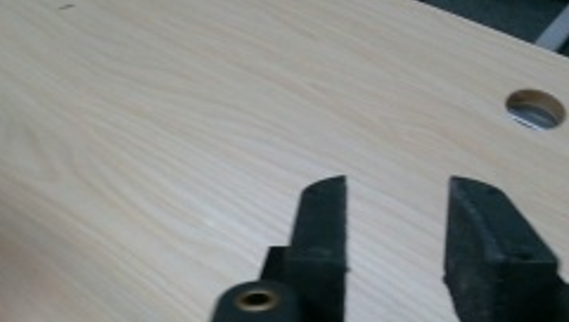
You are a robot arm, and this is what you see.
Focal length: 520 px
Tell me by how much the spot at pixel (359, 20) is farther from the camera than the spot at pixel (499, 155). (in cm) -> 13.0
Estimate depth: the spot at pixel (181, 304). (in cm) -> 31.6
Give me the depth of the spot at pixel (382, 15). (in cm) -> 50.6
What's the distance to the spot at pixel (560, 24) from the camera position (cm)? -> 142.5
